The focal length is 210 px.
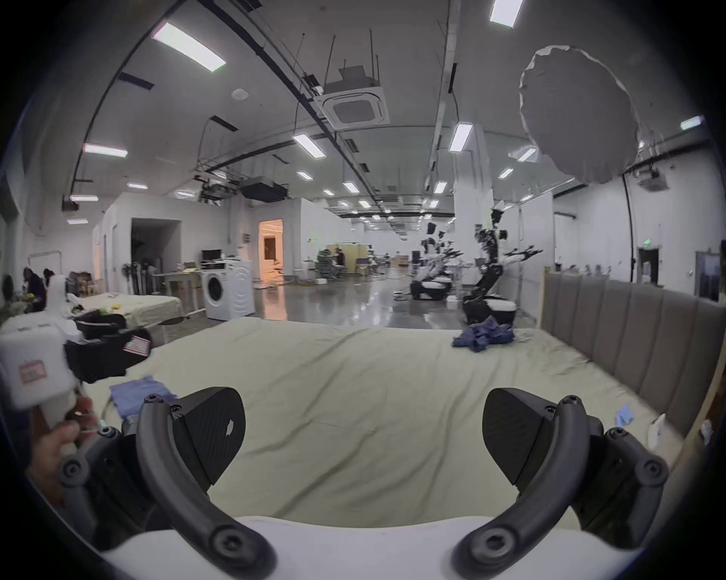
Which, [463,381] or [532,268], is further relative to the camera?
[532,268]

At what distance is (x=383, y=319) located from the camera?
3.00 metres

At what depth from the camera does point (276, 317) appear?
304.4cm

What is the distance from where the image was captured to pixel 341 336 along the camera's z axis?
1.05 meters

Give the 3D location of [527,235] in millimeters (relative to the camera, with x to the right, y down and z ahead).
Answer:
(2538, -845, 2623)

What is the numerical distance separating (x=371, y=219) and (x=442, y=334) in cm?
766.4

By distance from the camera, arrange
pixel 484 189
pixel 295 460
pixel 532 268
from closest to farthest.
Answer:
pixel 295 460, pixel 532 268, pixel 484 189

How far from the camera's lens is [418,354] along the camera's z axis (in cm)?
83.8

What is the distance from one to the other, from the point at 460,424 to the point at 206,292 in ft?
11.11

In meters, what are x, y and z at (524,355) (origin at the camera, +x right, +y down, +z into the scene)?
(0.682, 0.276, 0.713)

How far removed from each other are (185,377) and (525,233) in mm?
4017

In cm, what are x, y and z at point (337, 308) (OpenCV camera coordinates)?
(-44.4, 31.1, 371.5)

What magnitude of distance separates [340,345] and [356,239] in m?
7.49

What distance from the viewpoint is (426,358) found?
0.79 metres

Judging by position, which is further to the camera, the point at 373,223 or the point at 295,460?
the point at 373,223

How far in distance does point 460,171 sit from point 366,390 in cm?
692.1

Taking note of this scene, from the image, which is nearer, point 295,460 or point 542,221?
point 295,460

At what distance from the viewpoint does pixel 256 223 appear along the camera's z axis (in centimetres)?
754.0

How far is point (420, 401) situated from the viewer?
53.0cm

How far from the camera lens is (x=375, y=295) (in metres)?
4.86

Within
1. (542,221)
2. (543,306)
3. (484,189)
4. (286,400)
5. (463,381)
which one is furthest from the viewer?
(484,189)

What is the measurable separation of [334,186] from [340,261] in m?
3.24

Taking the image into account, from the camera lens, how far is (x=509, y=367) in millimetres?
648
